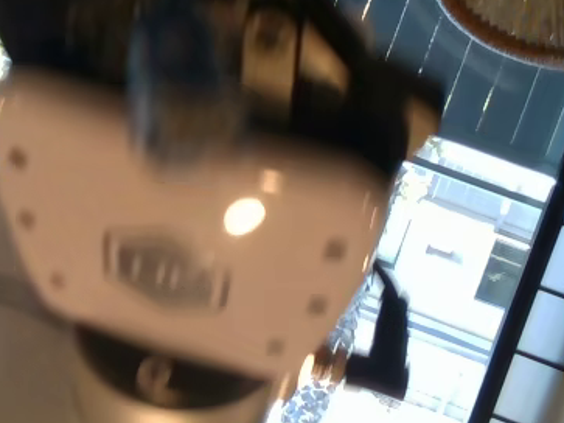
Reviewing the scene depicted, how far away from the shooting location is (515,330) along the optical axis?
8.004 ft

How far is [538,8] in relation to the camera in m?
2.22

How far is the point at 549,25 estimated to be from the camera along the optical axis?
220.2cm

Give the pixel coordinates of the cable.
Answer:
[184,17]

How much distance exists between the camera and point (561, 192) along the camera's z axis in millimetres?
2355

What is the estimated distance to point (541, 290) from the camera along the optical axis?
7.920ft

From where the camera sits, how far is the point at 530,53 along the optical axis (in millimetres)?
2222
